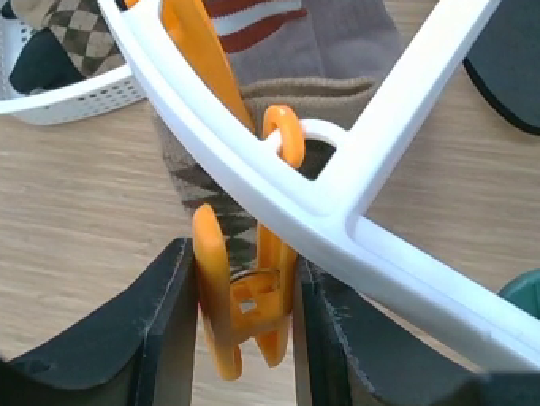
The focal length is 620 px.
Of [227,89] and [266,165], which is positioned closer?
[266,165]

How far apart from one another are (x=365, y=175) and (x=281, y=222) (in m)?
0.018

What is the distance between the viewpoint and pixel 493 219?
530mm

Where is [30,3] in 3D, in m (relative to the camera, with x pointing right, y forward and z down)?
(-0.248, 0.629, -0.206)

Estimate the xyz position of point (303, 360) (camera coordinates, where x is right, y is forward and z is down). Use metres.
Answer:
(0.006, 0.118, 0.029)

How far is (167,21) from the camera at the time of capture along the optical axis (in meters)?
0.131

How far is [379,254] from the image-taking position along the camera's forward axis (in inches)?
4.41

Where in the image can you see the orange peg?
(231, 343)

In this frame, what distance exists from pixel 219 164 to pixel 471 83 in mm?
509

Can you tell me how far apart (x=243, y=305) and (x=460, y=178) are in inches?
17.51

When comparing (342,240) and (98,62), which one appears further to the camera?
(98,62)

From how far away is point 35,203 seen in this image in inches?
24.09

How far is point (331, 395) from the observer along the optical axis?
0.261 feet

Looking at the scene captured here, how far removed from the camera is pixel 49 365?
7.4 cm

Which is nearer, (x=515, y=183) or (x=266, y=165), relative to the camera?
(x=266, y=165)

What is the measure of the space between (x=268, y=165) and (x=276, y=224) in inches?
0.43

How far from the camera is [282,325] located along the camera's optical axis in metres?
0.143

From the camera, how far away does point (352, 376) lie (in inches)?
2.81
